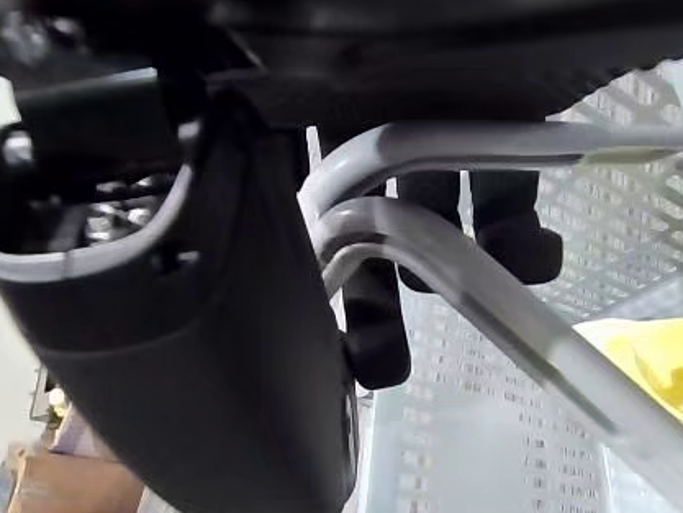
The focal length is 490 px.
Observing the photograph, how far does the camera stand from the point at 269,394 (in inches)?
2.71

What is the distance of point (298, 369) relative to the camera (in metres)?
0.074

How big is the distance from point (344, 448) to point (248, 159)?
5.9 centimetres

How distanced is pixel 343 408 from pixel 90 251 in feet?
0.176

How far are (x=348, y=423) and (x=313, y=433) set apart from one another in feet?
0.052

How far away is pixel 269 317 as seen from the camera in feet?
0.214

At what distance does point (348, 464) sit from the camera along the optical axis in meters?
0.096

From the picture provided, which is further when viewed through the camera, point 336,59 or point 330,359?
point 330,359

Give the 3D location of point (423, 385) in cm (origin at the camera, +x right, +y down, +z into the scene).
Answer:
(4.9, 7.7, 29.6)

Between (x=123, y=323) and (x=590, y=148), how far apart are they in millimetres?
86

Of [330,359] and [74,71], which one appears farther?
[330,359]

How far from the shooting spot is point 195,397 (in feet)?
0.208

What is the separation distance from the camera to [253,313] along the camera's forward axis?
0.204 ft

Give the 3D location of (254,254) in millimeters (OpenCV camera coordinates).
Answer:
(-10, 0, 61)

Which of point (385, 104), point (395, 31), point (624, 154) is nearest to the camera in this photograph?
point (395, 31)

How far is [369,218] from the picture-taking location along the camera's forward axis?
0.298 feet

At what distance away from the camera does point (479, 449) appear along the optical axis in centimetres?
29.5

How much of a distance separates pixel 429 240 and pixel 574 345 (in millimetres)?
32

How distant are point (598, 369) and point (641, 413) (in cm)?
1.1

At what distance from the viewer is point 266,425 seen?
7.1cm

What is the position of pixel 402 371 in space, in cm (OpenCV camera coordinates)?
(1.5, 2.7, 12.0)

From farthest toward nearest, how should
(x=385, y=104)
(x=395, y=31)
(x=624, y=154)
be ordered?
(x=624, y=154) > (x=385, y=104) > (x=395, y=31)
